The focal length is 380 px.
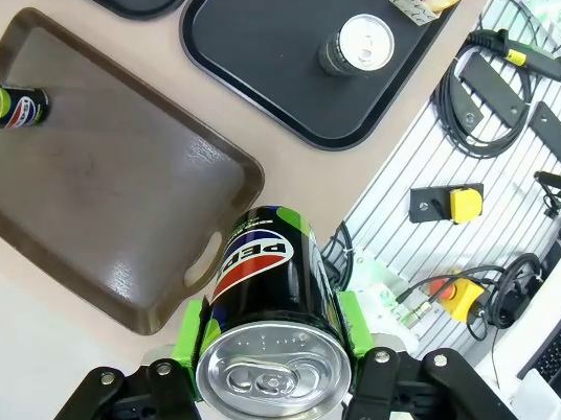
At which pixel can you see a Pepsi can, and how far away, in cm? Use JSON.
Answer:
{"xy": [266, 300], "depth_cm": 13.2}

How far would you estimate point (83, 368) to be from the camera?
0.518m

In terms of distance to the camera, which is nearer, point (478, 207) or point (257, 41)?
point (257, 41)

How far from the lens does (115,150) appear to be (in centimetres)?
42.7

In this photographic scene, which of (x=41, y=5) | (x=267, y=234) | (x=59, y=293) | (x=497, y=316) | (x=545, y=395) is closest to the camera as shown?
(x=267, y=234)

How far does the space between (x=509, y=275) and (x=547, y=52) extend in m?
0.446

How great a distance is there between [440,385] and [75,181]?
459mm

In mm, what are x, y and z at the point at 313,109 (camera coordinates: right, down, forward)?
(40, -119, 438)

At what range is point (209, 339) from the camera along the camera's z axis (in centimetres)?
12.5

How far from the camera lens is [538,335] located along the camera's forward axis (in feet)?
2.301

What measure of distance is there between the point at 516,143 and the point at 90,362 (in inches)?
33.76

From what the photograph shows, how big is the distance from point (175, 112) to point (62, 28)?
0.188 metres

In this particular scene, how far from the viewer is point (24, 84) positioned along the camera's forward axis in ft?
1.274

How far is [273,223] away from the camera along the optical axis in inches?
7.45

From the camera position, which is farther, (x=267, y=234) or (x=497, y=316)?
(x=497, y=316)

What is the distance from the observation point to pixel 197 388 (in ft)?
0.405

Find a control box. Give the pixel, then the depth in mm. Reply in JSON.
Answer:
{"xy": [444, 200], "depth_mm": 636}

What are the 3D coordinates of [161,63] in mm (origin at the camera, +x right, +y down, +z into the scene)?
(-138, -172, 406)

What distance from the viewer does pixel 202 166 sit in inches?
17.48
